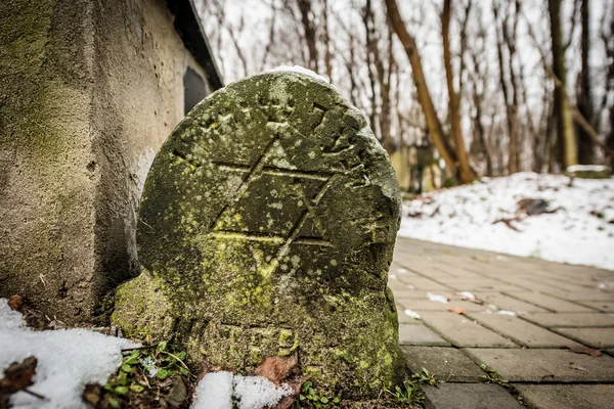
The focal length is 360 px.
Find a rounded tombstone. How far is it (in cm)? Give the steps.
Pixel: (273, 234)
Opposite edges: (230, 84), (322, 388)
Span in the image = sqrt((322 - 230)^2 + (388 - 84)^2) = 318 px
Physical span: about 55.0 cm
Depth = focal length * physical span / span in the image = 360 * 55.0 / 318 = 62.3 cm
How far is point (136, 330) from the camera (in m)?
0.615
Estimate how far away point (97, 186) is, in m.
0.628
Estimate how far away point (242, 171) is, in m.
0.628
